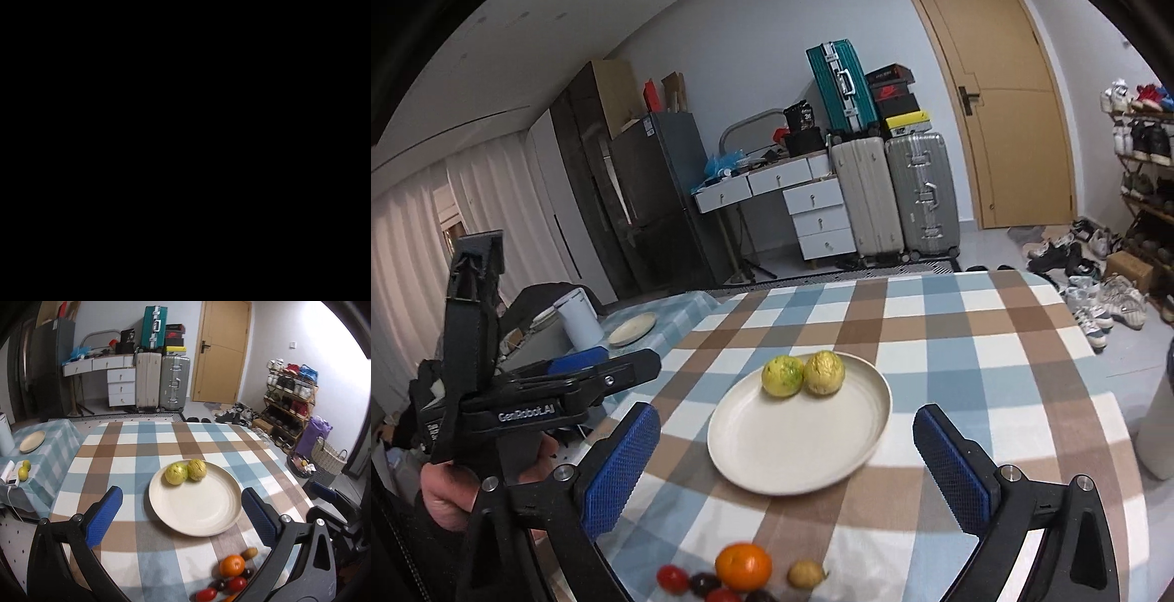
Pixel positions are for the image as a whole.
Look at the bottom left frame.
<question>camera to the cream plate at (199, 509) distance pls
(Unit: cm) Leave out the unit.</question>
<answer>26.9</answer>
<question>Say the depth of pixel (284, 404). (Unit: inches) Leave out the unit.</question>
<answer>52.0</answer>
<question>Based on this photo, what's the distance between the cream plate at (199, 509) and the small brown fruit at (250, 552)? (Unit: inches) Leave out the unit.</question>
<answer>5.4</answer>
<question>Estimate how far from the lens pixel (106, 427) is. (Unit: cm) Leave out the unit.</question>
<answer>50.1</answer>
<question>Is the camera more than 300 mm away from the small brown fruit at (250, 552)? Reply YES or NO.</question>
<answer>NO</answer>
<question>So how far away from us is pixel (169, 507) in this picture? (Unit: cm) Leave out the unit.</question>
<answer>26.5</answer>
